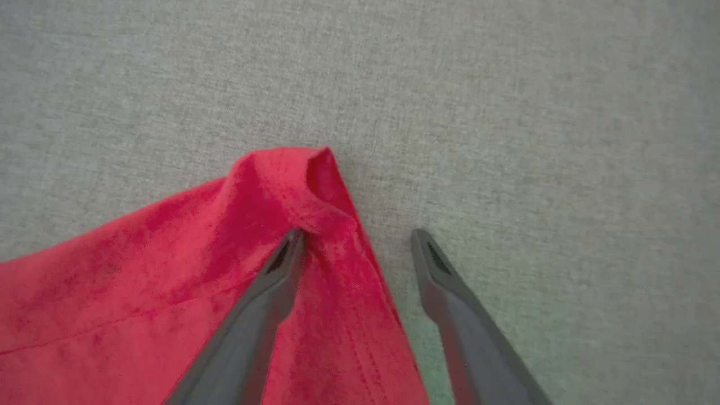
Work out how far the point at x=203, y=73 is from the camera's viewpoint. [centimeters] Roughly 11 cm.
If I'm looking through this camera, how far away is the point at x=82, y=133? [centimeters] Roughly 10 cm.
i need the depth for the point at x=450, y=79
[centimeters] Roughly 11 cm.
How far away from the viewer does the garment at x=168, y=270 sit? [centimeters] Roughly 10 cm.
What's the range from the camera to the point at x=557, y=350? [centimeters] Roughly 10 cm.
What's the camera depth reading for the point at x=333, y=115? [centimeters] Roughly 11 cm.
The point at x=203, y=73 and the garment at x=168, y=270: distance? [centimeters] Roughly 8 cm.
